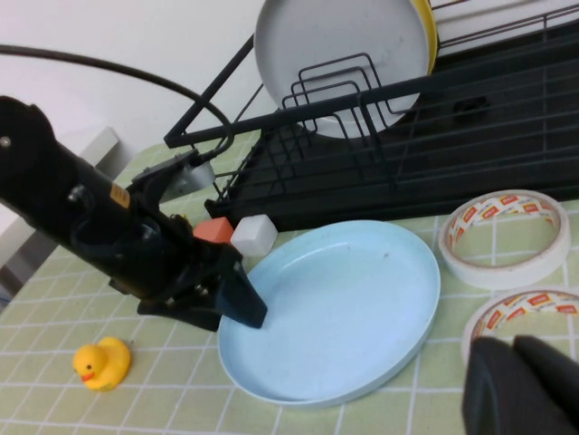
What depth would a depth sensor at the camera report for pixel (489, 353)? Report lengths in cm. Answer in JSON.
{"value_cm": 11}

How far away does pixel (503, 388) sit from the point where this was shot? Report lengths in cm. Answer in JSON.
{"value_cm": 9}

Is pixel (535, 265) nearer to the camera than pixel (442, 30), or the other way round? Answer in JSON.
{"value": "pixel (535, 265)"}

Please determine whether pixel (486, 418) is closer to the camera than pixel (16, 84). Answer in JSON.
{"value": true}

